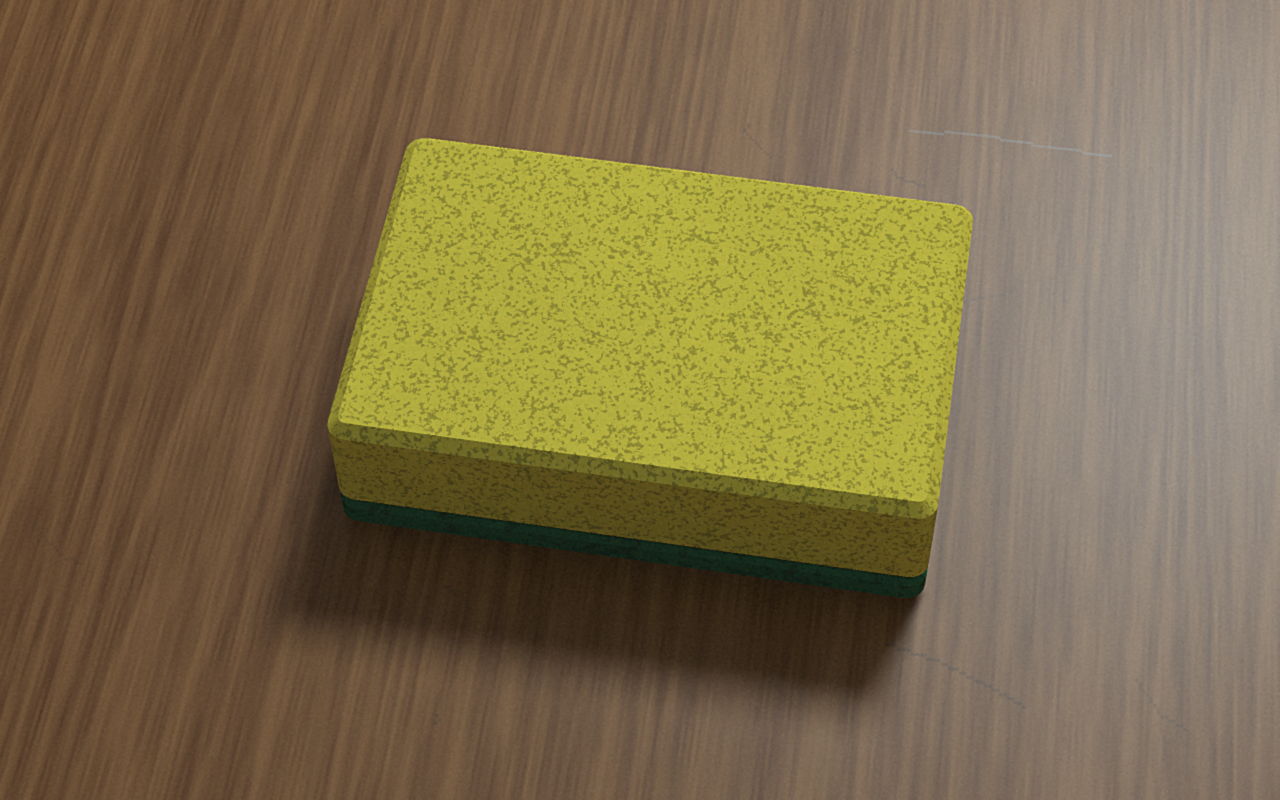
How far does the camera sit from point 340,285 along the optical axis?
484 millimetres

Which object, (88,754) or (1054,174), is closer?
(88,754)

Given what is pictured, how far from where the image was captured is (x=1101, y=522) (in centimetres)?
45.3

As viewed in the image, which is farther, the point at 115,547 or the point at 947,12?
the point at 947,12

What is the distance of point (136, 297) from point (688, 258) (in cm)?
10.7

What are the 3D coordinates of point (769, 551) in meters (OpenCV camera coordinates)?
(0.022, 0.026, 0.439)

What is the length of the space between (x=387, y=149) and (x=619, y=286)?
0.077m

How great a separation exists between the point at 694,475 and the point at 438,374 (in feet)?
0.155

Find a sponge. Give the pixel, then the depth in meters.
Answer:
(656, 366), 0.438 meters

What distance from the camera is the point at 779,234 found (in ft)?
1.489

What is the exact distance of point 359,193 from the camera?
1.629 ft

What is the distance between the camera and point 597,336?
1.449 feet

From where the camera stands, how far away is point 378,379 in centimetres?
43.7

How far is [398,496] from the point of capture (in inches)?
17.49

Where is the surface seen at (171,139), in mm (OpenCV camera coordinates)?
(-91, -51, 505)

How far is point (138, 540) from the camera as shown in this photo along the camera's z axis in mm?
452

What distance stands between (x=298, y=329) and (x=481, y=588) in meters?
0.066

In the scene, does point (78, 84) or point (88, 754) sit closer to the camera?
point (88, 754)
